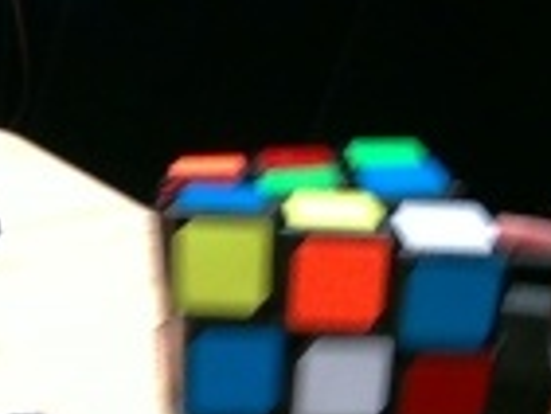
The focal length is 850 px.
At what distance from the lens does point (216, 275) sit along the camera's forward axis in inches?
5.38

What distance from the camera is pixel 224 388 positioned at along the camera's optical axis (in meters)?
0.142

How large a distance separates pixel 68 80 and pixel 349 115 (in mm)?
548

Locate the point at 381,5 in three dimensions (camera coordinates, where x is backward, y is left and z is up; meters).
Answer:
(-1.289, -0.153, 0.299)

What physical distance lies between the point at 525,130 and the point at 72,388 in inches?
36.83

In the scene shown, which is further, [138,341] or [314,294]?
[138,341]

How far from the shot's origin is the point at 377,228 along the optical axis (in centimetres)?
14.2

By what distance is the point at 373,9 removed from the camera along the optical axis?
4.243ft

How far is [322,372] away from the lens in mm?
143

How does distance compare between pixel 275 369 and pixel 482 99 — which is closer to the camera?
pixel 275 369

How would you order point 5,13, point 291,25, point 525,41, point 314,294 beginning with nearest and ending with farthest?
1. point 314,294
2. point 525,41
3. point 291,25
4. point 5,13

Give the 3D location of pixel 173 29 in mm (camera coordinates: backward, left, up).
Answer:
(-1447, 176, 304)

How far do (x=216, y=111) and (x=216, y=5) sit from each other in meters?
0.174

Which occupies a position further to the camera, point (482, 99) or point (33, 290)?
point (482, 99)

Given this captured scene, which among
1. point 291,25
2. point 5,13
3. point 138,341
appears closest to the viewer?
point 138,341

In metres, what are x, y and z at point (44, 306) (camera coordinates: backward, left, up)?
(-0.454, 0.126, -0.055)

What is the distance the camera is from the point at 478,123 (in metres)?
1.231

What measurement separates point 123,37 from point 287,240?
1413 millimetres

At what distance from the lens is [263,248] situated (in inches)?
5.38

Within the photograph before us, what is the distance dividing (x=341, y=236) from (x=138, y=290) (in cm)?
39.0

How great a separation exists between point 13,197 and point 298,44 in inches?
33.36

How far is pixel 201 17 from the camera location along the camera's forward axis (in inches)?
56.04

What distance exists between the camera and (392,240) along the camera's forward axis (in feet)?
0.461
